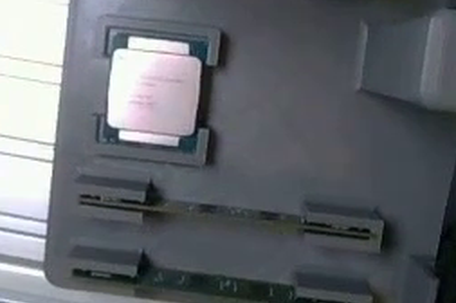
the processor chip at (155, 83) est. width:
4.2 centimetres
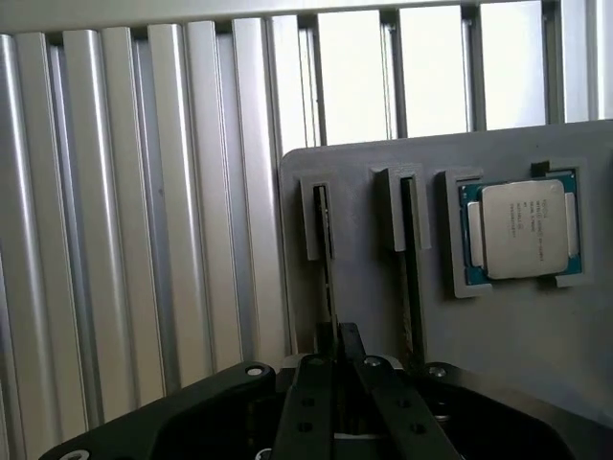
the square processor chip at (520, 224) est. width:
5.0 centimetres
